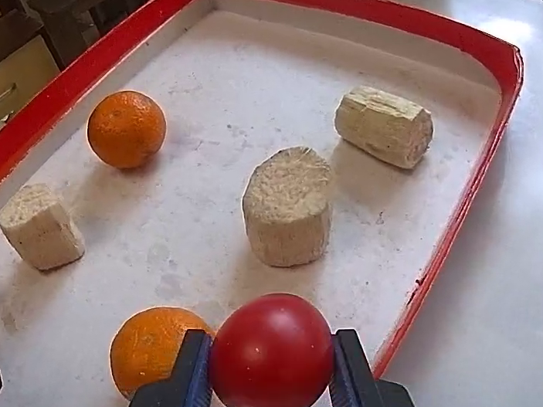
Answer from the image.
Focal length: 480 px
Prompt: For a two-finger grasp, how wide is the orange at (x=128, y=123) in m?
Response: 0.04 m.

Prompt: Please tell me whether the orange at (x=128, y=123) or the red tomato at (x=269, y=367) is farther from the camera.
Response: The orange.

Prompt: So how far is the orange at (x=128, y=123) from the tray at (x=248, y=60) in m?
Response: 0.09 m.

